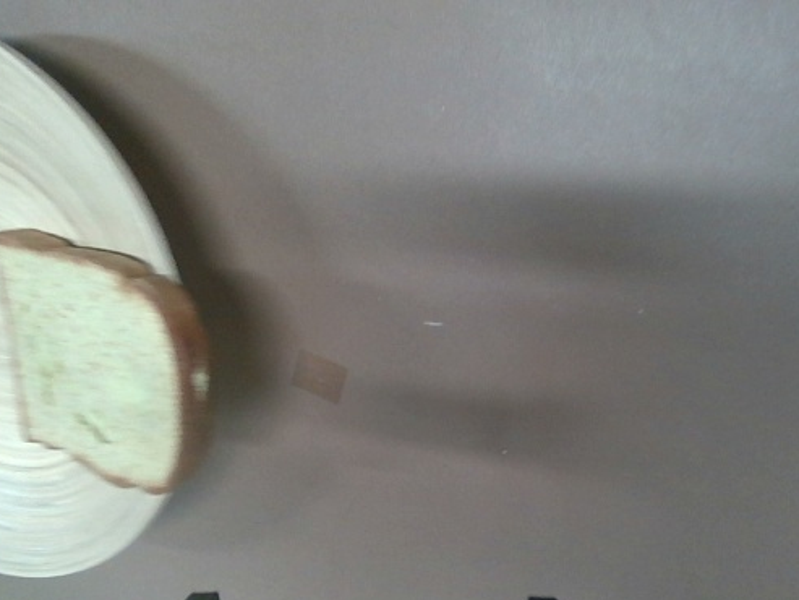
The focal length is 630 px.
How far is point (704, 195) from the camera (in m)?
0.261
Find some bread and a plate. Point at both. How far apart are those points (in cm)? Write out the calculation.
Bread: at (109, 333), depth ≈ 31.0 cm
Plate: at (0, 153), depth ≈ 32.6 cm
Offset in the image plane ≈ 11.7 cm
Depth offset = 32.6 − 31.0 = 1.6 cm
Straight-line distance = √(offset in the image plane² + depth offset²) = √(11.7² + 1.6²) = 11.8 cm
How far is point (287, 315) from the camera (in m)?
0.337
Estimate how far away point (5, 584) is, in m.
0.496
